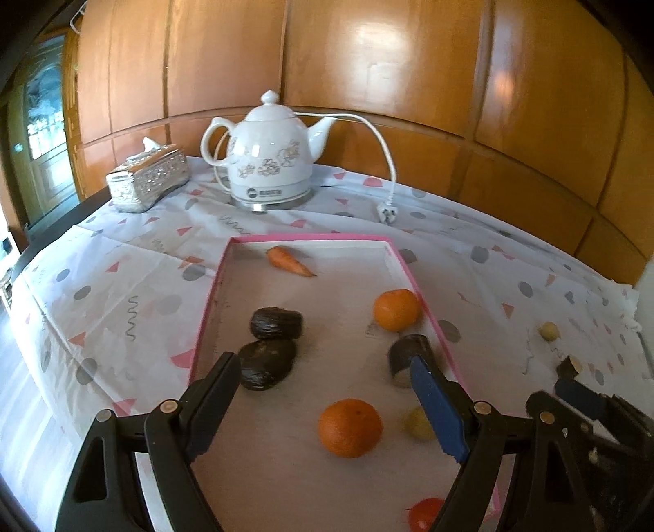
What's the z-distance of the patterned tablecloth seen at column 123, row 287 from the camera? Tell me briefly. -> Somewhere near 0.238 meters.
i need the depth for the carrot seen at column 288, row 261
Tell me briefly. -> Roughly 0.266 meters.
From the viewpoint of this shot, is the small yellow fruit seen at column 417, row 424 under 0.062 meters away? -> Nope
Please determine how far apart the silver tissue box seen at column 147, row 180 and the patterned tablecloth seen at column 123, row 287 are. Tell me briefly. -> Roughly 0.270 meters in a straight line.
